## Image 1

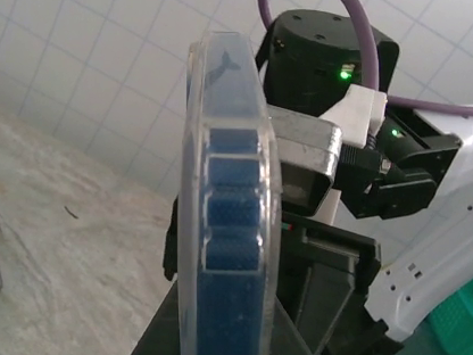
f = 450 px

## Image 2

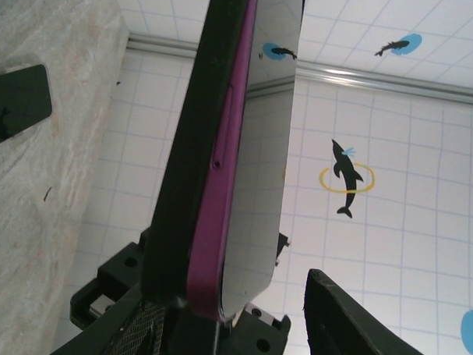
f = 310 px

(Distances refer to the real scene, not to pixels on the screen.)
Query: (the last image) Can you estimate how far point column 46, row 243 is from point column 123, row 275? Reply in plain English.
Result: A straight line from point column 123, row 275 to point column 46, row 243 would be 40.3 cm long.
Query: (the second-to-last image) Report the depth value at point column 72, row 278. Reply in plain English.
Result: The camera's distance to point column 72, row 278 comes out to 51.2 cm.
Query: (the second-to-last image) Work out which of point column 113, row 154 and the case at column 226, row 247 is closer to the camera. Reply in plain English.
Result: Point column 113, row 154 and the case at column 226, row 247 differ in depth, and the closer of them is the case at column 226, row 247.
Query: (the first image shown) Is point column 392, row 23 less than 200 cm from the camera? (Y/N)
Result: Y.
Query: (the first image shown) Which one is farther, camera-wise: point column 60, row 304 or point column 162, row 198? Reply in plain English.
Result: Between point column 60, row 304 and point column 162, row 198, the greater distance from the camera belongs to point column 162, row 198.
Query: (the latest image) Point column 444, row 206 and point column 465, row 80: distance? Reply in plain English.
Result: Measured point to point, point column 444, row 206 and point column 465, row 80 are 31.2 cm apart.
